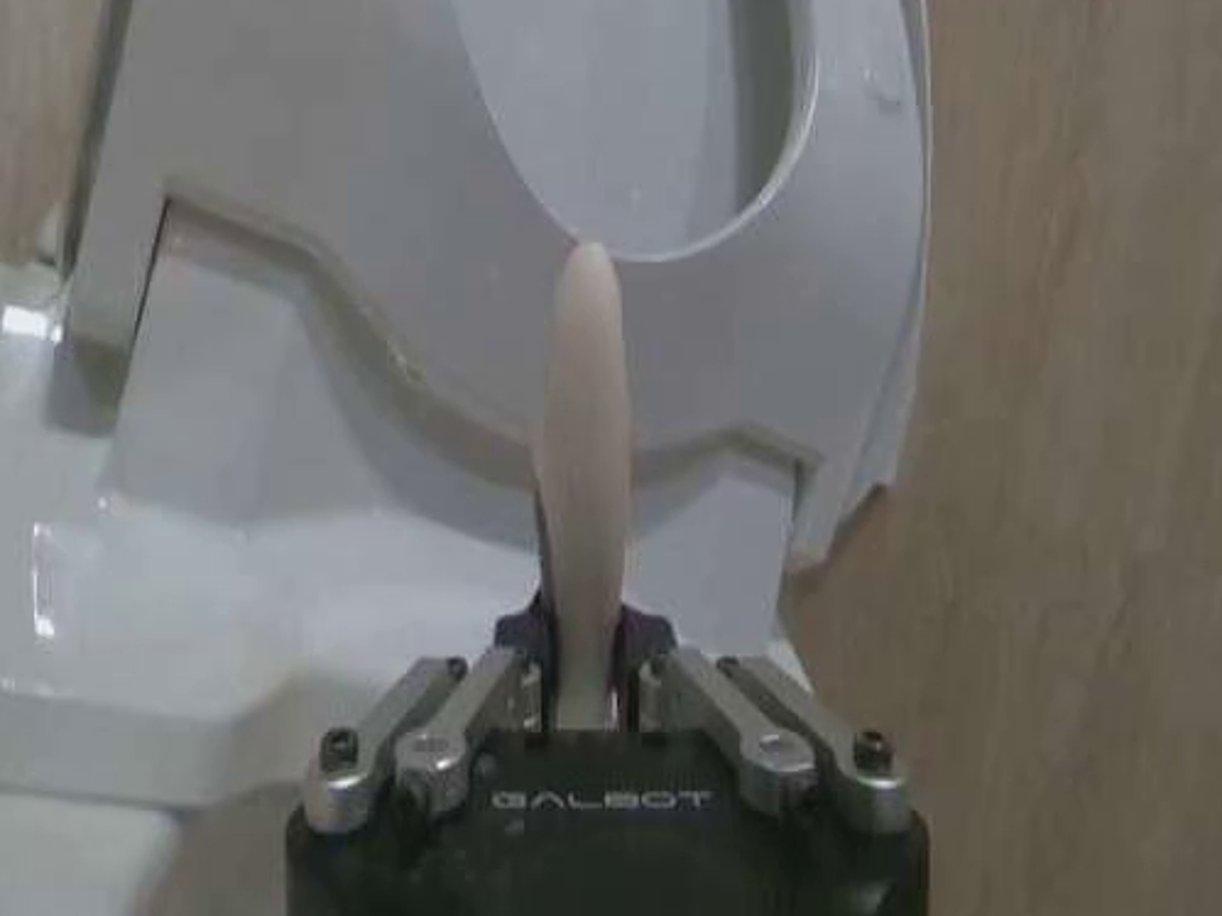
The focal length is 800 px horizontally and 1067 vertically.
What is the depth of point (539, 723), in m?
0.167
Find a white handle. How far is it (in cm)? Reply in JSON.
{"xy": [579, 429], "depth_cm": 17.3}
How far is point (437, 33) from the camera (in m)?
0.310
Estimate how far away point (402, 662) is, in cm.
29.7
